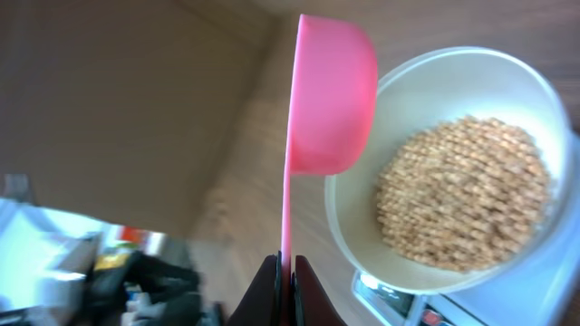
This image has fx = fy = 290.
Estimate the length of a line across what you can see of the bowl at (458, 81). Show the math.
Actual span ≈ 15.1 cm
Opposite edges: (393, 288), (518, 60)
Span in the image = √((518 - 393)² + (288 - 60)²) = 260 px
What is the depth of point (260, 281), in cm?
7.3
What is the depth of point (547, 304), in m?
0.183
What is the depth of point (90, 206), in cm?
83.9
